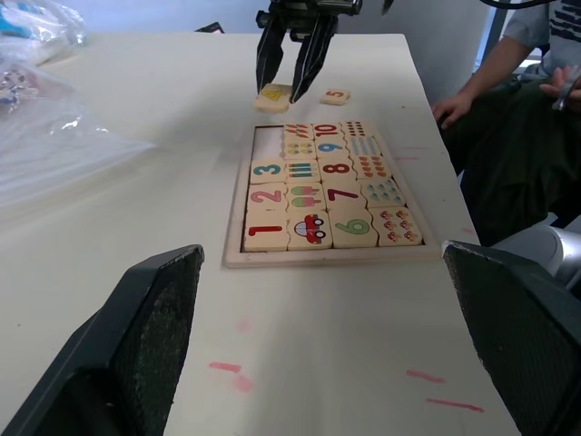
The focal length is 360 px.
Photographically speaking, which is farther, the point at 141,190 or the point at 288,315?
the point at 141,190

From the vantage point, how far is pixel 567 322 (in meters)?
0.06

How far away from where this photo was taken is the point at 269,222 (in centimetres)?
23.4

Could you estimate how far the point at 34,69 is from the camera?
456 mm

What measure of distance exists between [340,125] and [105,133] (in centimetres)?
22.5

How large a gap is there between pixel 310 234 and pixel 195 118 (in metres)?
0.23

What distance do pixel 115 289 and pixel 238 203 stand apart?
7.43 inches

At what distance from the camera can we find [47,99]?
16.19 inches

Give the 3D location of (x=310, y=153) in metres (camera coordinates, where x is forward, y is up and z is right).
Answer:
(0.309, 0.055, 0.018)

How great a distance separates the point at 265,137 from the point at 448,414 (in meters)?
0.27

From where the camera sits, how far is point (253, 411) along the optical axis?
147 millimetres

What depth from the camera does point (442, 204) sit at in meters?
0.26

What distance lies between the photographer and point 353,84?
18.11 inches

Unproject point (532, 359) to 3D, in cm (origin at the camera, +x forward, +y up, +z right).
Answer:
(6.7, -2.7, 4.6)

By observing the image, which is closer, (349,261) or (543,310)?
(543,310)

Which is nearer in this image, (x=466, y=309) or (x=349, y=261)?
(x=466, y=309)

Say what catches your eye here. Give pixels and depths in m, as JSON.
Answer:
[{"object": "seated person", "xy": [508, 118], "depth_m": 0.863}]

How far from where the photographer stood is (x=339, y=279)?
0.665 ft
